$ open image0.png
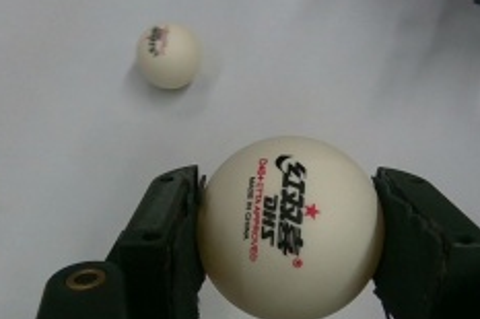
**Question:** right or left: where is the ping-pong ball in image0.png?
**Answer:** Left.

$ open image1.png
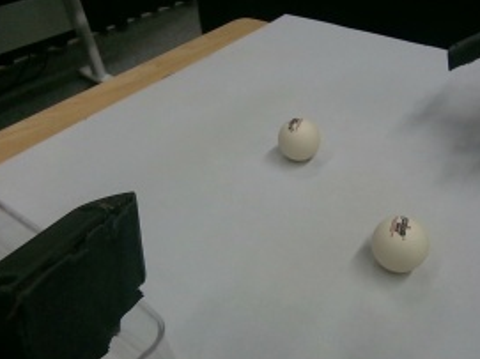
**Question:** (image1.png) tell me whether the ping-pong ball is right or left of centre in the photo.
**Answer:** Right.

